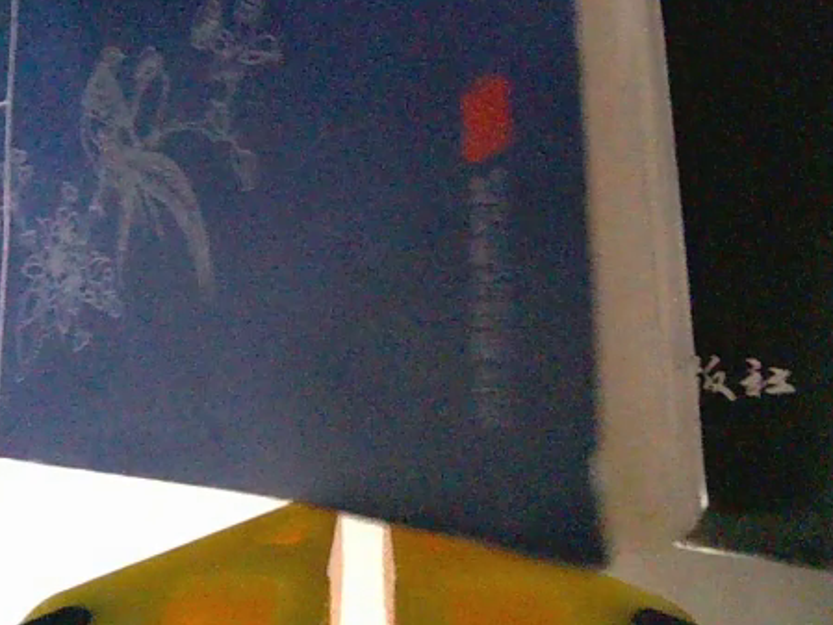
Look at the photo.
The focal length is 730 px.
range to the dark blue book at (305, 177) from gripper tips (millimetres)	48
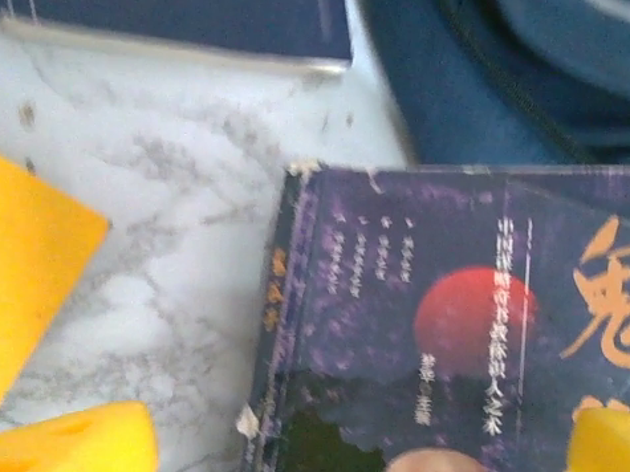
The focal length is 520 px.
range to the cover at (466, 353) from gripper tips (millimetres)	75
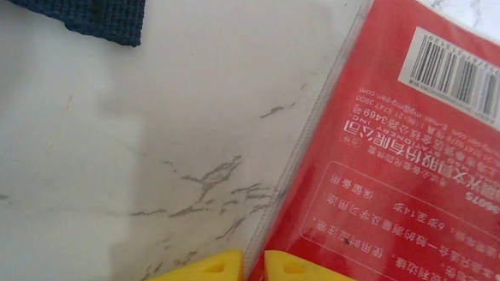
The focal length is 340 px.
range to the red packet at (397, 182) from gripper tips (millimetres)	51
